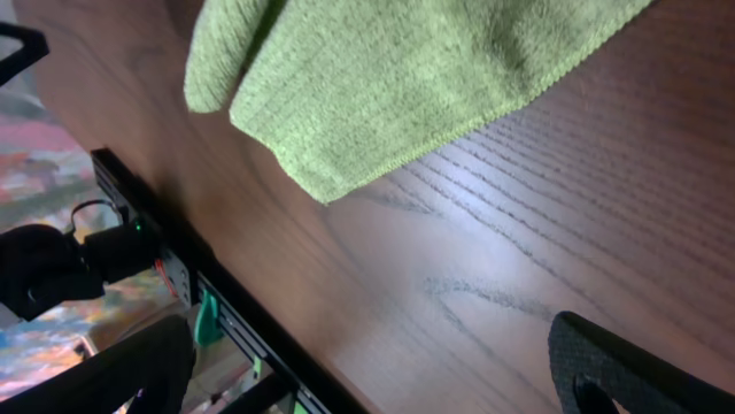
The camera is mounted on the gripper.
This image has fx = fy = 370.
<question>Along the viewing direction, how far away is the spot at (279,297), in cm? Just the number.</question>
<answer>34.0</answer>
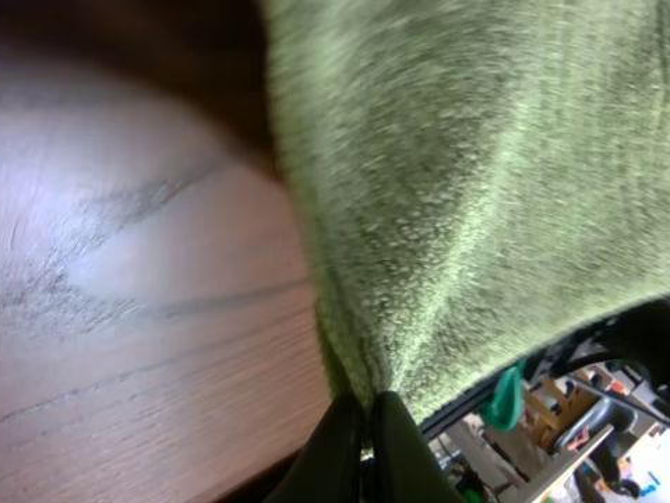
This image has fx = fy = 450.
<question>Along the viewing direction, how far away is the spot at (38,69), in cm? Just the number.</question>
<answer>8.8</answer>
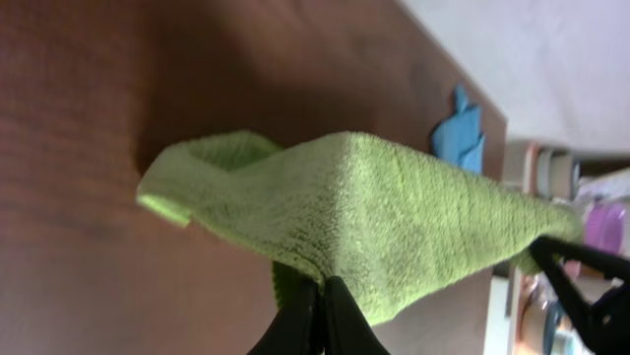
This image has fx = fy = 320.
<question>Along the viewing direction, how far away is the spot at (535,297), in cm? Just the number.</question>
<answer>115.6</answer>
